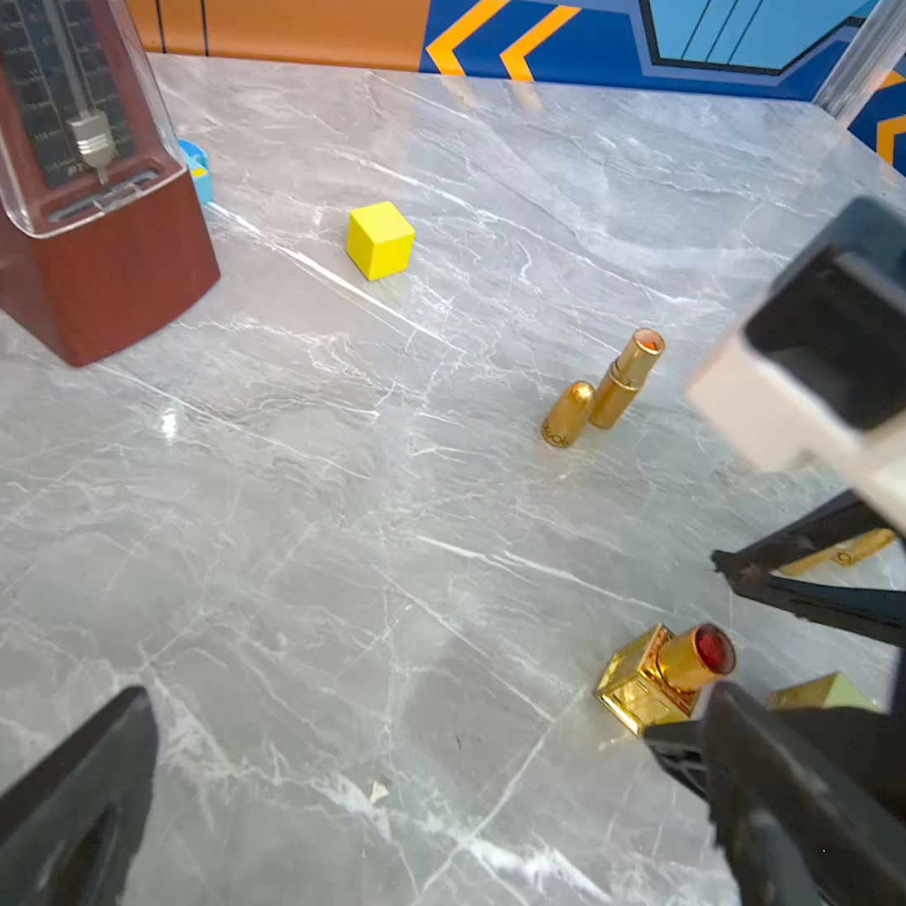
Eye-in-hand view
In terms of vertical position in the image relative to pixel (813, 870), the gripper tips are further up.
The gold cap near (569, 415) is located 20.8 centimetres from the end effector's fingertips.
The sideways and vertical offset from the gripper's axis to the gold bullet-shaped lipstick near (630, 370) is 10.1 centimetres right and 3.0 centimetres down.
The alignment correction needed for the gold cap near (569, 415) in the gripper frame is 7.0 centimetres right and 5.0 centimetres down.
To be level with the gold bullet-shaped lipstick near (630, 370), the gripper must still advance 19.8 centimetres.
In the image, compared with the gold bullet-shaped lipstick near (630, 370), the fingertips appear lower.
